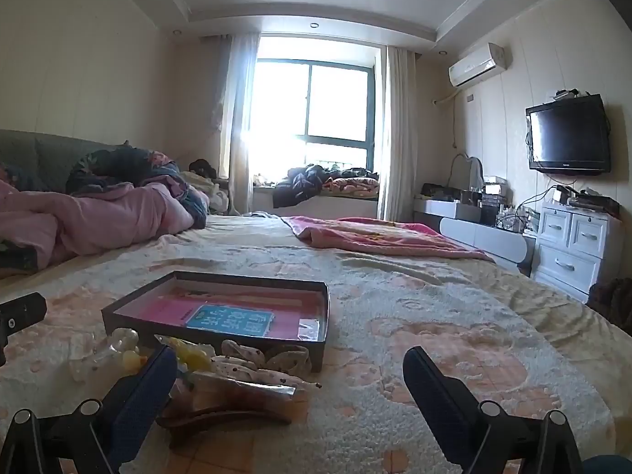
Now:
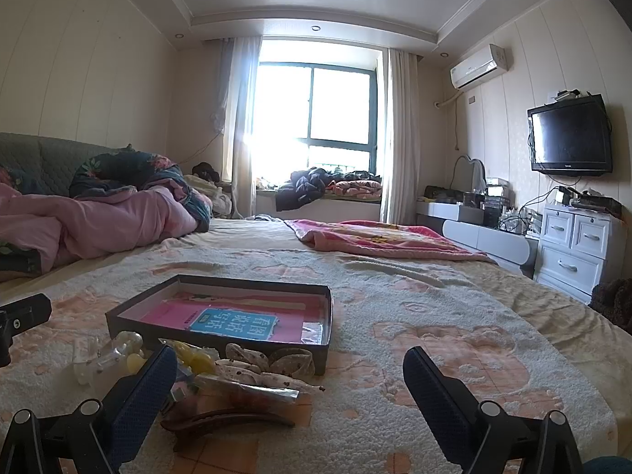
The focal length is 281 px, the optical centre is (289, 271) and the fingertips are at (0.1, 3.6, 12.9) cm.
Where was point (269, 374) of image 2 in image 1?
[265, 371]
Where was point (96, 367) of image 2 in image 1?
[91, 363]
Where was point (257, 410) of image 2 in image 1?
[253, 407]
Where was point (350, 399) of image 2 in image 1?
[346, 395]
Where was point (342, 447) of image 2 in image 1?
[339, 444]
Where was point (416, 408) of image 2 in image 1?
[413, 406]
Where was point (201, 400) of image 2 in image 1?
[196, 397]
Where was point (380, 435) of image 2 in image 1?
[377, 432]
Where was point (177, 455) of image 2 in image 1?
[172, 452]
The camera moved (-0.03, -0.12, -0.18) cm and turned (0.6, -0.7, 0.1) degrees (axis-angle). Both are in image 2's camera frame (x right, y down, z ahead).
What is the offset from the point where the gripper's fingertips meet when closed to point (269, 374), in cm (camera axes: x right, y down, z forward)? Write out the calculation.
In image 1: (265, 371)
Lens distortion: small
Without the rotation = (265, 371) rotated by (-0.6, 0.7, -0.1) degrees = (269, 374)
Disparity in x = 269 − 269 = 0 px, too small to triangulate
Estimated depth ≈ 23.4 cm
Right of the camera ≈ -1.7 cm
Down from the camera ≈ 9.1 cm
Offset = (right, down, depth) − fingertips = (-1.7, 9.1, 23.4) − (0.1, 3.6, 12.9) = (-1.8, 5.5, 10.5) cm
Would the fingertips close on that exact spot? no
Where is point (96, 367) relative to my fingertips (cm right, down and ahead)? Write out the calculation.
In image 1: (91, 363)
Lens distortion: too large to triangulate
Estimated depth ≈ 21.9 cm
Right of the camera ≈ -19.3 cm
Down from the camera ≈ 9.6 cm
Offset = (right, down, depth) − fingertips = (-19.3, 9.6, 21.9) − (0.1, 3.6, 12.9) = (-19.4, 6.0, 9.0) cm
Would the fingertips close on that exact spot? no
